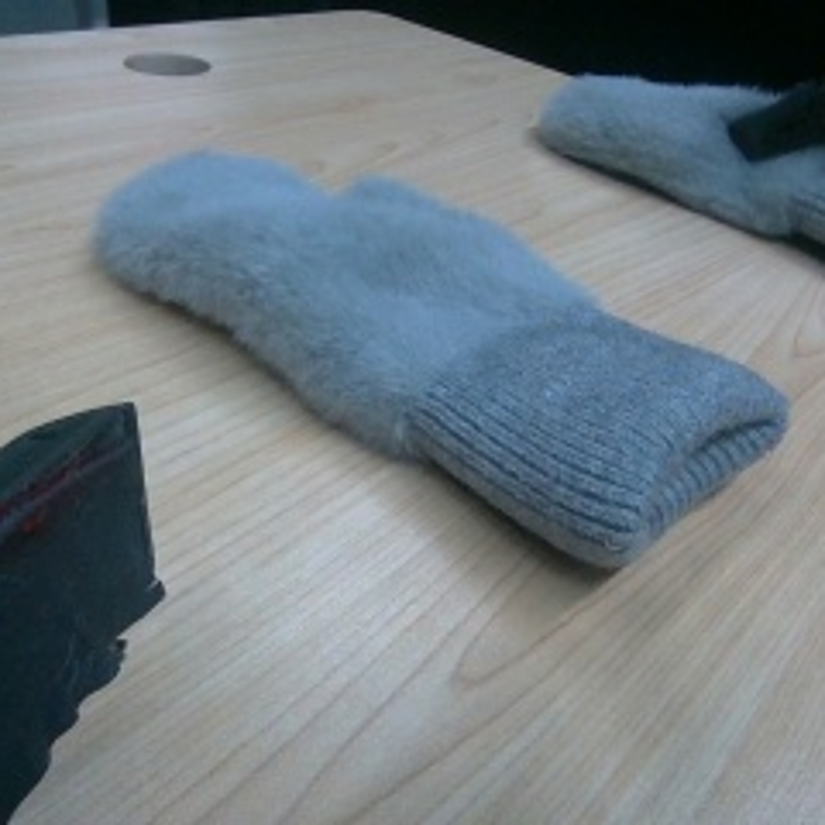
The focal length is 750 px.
If you cut out the grey fluffy mitten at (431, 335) and the grey knit cuff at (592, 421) and pasted them in a row reversing their left-to-right order, which would be leftmost, the grey knit cuff or the grey fluffy mitten?
A: the grey knit cuff
B: the grey fluffy mitten
Answer:
A
Which is nearer the left edge of the frame, the grey fluffy mitten or the grey knit cuff?
A: the grey fluffy mitten
B: the grey knit cuff
Answer:
A
